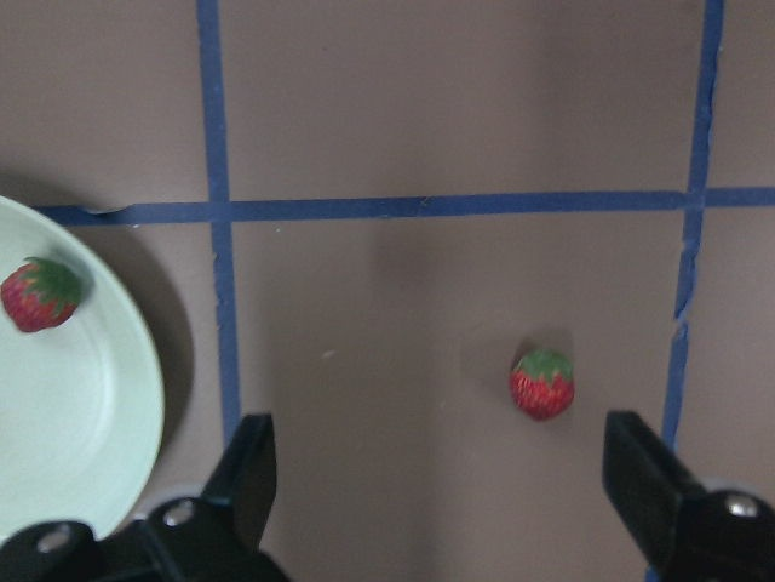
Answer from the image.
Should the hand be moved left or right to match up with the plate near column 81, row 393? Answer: left
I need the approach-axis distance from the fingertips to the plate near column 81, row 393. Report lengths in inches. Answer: 4.5
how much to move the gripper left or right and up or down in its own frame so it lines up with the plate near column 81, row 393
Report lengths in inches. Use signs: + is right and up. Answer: (-6.7, -1.5)
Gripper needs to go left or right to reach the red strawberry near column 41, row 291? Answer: left
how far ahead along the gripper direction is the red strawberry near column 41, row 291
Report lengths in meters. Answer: 0.091
